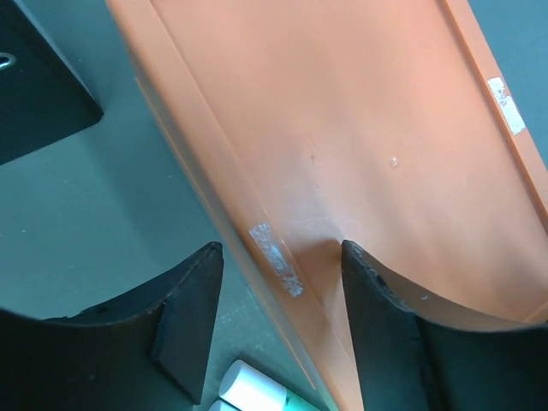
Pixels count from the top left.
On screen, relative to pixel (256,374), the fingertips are higher.
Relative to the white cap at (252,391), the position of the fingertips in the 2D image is higher.
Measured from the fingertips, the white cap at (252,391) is 0.163 meters away.
